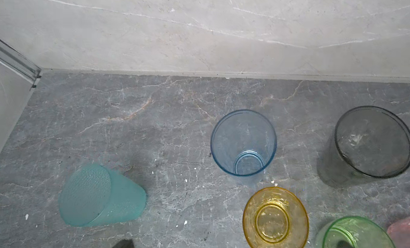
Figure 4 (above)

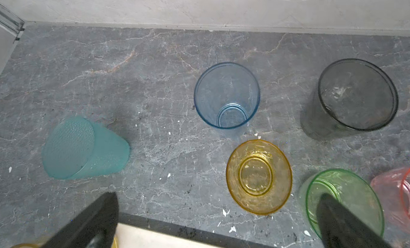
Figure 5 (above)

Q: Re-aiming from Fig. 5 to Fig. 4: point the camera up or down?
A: Up.
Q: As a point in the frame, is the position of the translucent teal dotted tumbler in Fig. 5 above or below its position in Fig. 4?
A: Above.
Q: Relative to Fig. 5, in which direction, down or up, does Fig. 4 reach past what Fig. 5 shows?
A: Up.
